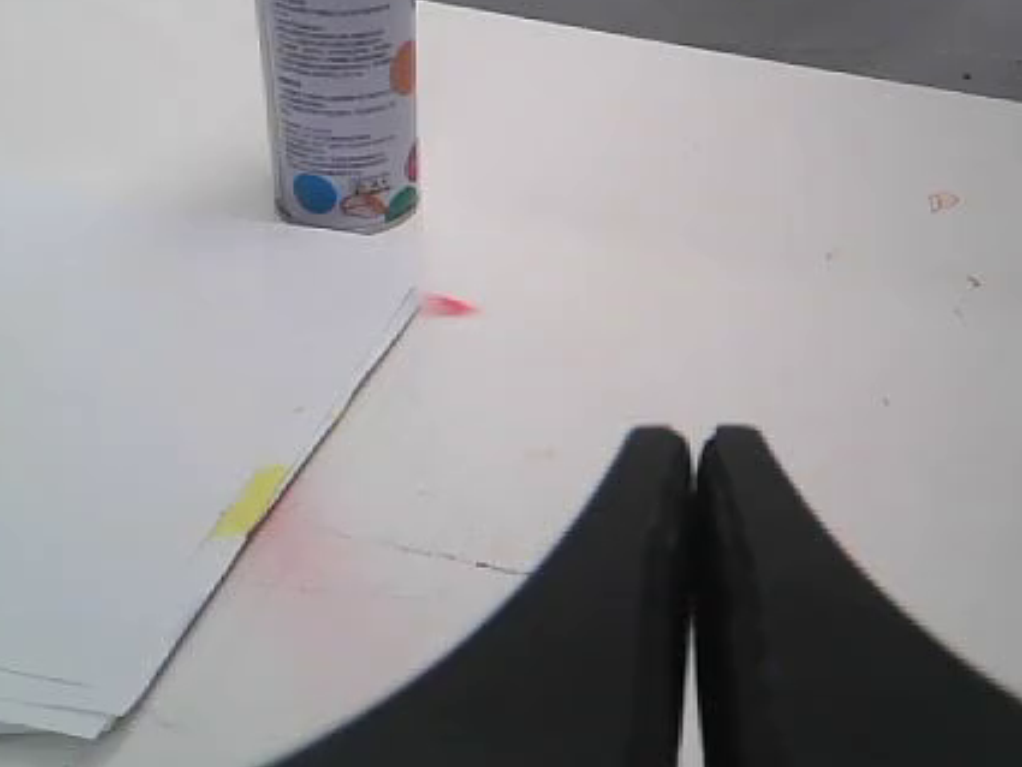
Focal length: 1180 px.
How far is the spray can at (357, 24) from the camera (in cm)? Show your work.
Real size ≈ 5.7 cm
Edges: (261, 26), (415, 24)
Size in pixels = √((415 − 261)² + (26 − 24)²) = 154 px
Depth = focal length × real size / size in pixels = 1180 × 5.7 / 154 = 43.7 cm
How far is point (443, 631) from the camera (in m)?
0.34
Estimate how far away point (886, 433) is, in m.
0.43
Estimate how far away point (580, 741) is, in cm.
6.2
